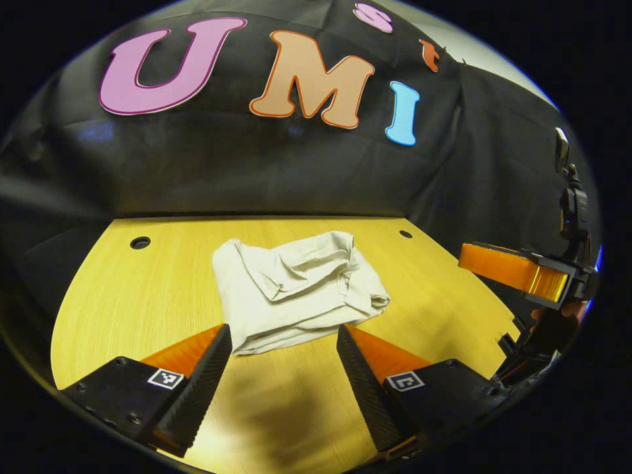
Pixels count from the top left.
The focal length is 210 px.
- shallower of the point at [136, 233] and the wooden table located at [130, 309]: wooden table located at [130, 309]
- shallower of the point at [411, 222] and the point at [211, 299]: point at [211, 299]
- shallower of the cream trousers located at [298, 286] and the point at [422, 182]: cream trousers located at [298, 286]
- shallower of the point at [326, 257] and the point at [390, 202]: point at [326, 257]
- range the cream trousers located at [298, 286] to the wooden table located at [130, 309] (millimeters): 274
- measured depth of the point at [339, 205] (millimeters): 605
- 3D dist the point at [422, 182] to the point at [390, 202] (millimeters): 168
